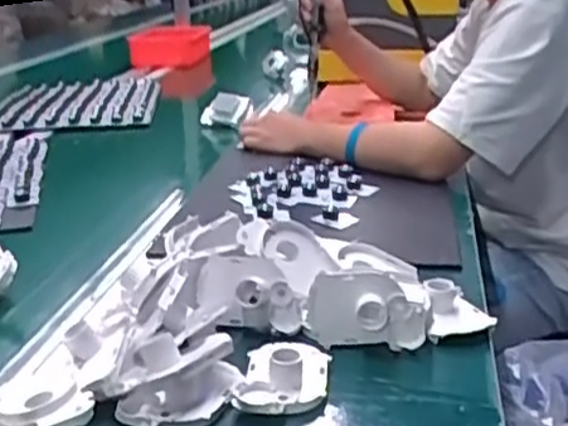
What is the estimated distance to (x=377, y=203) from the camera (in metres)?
1.041

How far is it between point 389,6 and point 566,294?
564 mm

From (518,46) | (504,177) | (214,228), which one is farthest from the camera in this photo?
(504,177)

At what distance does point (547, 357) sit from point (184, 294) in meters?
0.440

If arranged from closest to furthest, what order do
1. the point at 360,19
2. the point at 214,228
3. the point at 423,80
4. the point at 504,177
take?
the point at 214,228
the point at 504,177
the point at 360,19
the point at 423,80

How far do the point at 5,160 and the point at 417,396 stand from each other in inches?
31.28

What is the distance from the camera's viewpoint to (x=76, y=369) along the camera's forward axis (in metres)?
0.614

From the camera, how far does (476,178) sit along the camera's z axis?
1.218 metres

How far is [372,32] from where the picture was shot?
1.346 metres

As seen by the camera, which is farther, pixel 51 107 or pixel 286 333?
pixel 51 107

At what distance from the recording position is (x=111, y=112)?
1471 millimetres

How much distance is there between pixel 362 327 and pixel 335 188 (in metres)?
0.401

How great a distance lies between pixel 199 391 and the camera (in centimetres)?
60.6

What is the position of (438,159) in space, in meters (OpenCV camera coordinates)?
(0.225, -0.078, 1.164)

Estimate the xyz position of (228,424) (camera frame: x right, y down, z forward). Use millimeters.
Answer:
(-42, 159, 598)

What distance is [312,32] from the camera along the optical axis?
1.374 metres

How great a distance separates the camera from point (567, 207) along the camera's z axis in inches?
46.72

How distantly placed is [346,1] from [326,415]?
2.924 ft

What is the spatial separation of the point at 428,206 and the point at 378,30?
0.434 m

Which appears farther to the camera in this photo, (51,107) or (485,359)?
(51,107)

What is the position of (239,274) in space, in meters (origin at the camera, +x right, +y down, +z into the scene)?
(-0.040, 0.056, 0.720)

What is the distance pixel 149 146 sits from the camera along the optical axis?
137.0 centimetres

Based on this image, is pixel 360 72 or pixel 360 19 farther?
pixel 360 72
